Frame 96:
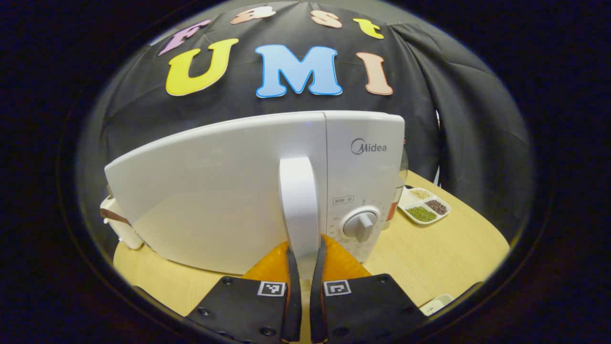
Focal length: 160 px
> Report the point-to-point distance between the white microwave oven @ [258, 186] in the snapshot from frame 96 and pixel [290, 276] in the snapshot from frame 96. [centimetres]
7.8 cm
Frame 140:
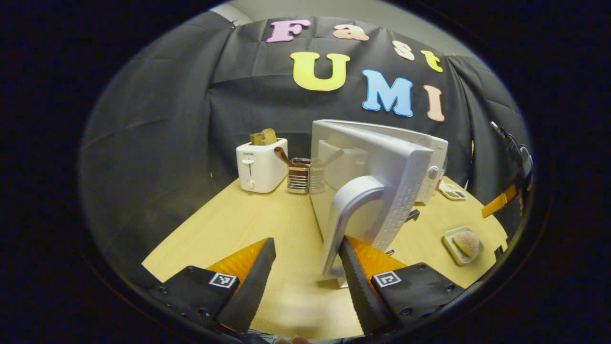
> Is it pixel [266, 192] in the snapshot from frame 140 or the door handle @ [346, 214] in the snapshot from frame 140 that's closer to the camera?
the door handle @ [346, 214] in the snapshot from frame 140
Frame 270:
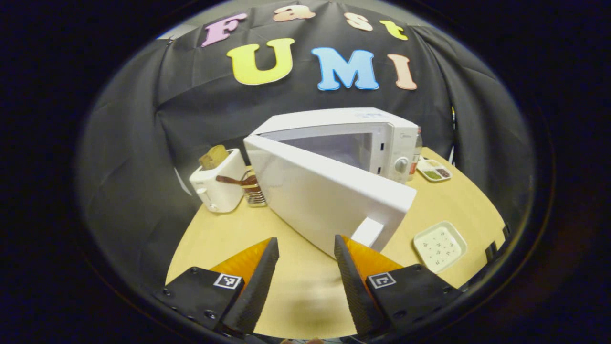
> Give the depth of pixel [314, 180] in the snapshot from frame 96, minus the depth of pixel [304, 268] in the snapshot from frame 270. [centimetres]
-18.9 cm
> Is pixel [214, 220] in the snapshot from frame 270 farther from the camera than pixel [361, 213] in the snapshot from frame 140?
yep
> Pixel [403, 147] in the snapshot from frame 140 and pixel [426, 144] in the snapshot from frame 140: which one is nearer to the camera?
pixel [403, 147] in the snapshot from frame 140
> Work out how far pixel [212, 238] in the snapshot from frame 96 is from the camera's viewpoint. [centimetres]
13.5 cm
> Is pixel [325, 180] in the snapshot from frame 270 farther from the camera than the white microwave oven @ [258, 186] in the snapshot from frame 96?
yep
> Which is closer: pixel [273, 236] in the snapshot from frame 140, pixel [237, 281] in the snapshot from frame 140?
pixel [237, 281] in the snapshot from frame 140
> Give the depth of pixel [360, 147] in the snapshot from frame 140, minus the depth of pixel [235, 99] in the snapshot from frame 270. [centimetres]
-47.9 cm
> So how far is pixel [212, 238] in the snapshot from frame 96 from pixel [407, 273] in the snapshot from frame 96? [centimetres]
31.2 cm
